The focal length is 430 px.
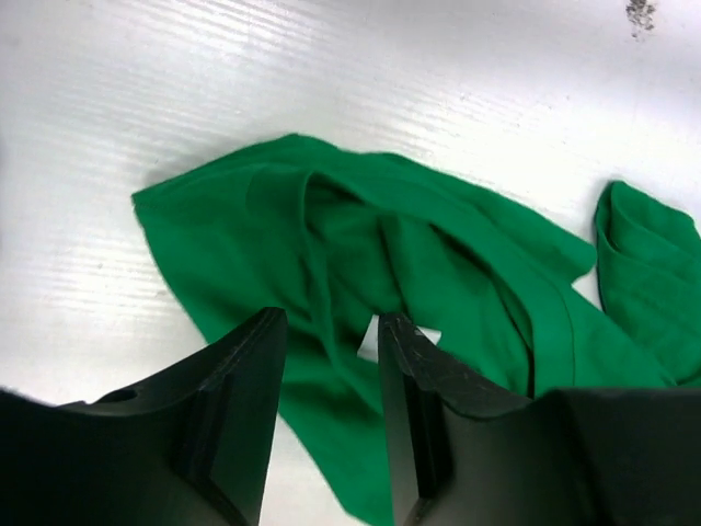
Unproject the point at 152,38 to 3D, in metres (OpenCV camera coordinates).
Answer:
(-0.072, -0.085, 0.157)

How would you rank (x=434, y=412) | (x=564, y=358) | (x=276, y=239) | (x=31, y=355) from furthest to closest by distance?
(x=564, y=358) → (x=31, y=355) → (x=276, y=239) → (x=434, y=412)

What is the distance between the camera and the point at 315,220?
6.65 inches

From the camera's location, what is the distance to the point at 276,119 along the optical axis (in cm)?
17.6

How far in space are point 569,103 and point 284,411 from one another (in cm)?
20.0

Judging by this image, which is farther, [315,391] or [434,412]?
[315,391]

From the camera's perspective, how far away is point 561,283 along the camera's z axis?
0.660 ft

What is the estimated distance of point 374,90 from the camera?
0.180 metres

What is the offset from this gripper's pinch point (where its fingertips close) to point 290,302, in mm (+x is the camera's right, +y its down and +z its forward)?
(-18, -3, 33)

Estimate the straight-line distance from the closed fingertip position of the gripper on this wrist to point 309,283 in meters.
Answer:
0.032

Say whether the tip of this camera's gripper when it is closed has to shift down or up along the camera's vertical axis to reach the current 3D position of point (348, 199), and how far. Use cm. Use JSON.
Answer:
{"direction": "up", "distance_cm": 4.5}

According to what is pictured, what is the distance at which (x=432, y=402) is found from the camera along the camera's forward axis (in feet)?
0.226

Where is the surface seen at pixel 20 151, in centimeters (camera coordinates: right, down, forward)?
(-12.4, -4.5, 16.0)

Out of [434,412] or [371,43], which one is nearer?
[434,412]

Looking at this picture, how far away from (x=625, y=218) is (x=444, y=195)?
0.335ft

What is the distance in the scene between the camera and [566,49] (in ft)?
0.628

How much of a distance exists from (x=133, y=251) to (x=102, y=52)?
77 millimetres

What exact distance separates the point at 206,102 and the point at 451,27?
106 mm

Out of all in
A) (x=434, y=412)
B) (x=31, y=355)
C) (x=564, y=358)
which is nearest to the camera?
(x=434, y=412)

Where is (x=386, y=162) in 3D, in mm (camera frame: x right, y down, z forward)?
(17, -46, 185)

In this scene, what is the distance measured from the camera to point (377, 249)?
0.179m

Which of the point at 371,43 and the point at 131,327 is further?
the point at 131,327

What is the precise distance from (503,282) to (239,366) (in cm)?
13.9

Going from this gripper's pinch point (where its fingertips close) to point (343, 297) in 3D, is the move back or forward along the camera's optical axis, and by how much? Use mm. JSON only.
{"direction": "forward", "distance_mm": 33}

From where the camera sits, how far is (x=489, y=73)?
188mm

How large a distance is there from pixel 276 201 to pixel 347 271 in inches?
1.67

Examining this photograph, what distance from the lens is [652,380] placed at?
0.212 m
